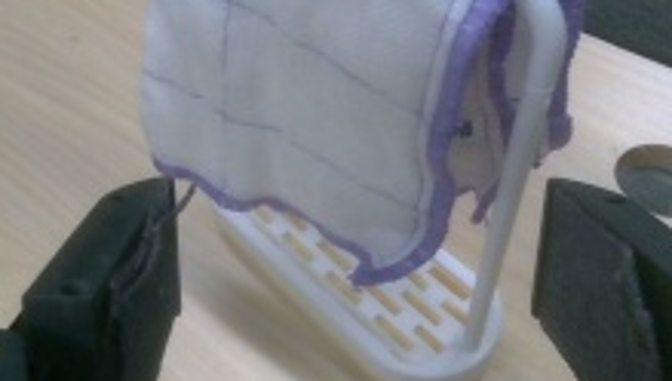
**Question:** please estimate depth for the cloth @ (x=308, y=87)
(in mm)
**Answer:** Somewhere near 208 mm.

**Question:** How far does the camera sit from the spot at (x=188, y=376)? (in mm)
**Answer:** About 301 mm from the camera.

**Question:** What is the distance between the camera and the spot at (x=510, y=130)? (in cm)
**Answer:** Maybe 18.8 cm.

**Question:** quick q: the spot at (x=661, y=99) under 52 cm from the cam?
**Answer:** Yes

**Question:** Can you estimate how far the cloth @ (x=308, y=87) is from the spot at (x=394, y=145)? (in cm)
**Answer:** Roughly 3.3 cm.

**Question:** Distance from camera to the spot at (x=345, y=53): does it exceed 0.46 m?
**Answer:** No

